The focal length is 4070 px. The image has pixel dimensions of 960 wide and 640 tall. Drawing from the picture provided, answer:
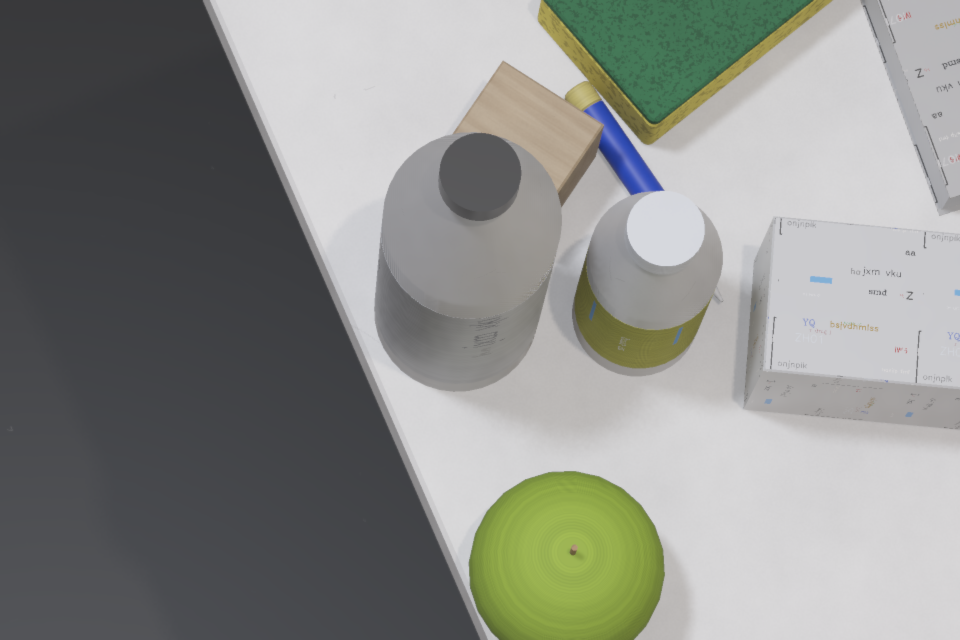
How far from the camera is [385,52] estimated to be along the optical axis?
1.718 meters

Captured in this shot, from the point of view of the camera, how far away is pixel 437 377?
5.456 feet

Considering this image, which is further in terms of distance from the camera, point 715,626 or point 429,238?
point 715,626

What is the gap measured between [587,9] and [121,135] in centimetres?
94.2

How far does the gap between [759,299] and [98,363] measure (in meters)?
0.959

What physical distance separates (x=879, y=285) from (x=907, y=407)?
0.060 m

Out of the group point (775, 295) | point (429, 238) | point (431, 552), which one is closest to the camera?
point (429, 238)

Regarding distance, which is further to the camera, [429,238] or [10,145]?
[10,145]

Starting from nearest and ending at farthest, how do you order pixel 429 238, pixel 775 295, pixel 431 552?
pixel 429 238, pixel 775 295, pixel 431 552

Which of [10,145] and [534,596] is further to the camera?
[10,145]

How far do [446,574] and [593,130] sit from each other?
0.903 metres

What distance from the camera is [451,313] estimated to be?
1.556 meters

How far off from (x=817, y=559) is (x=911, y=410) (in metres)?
0.073

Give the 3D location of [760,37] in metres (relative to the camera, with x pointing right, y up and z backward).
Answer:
(0.116, 0.117, -1.688)

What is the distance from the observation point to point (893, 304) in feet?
5.336

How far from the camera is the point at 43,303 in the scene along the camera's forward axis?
256.0cm

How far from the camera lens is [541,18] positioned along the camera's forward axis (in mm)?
1713

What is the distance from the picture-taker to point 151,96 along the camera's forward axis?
259.5cm

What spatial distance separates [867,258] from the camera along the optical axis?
1.630 meters

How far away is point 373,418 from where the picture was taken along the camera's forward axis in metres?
2.552

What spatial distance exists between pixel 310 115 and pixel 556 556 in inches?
9.23

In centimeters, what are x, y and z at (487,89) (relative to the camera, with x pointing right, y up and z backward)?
(0.3, 9.4, -166.4)

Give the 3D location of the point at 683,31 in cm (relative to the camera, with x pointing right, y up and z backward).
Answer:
(8.4, 12.0, -168.7)
